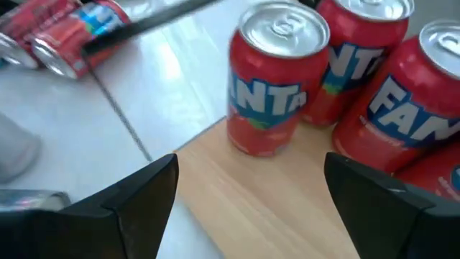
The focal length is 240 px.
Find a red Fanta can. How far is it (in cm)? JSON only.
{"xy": [278, 50], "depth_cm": 13.2}
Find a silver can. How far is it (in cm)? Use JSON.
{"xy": [19, 143], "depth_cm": 23.5}
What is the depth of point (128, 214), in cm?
6.2
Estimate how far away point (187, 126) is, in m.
0.301
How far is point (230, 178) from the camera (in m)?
0.218
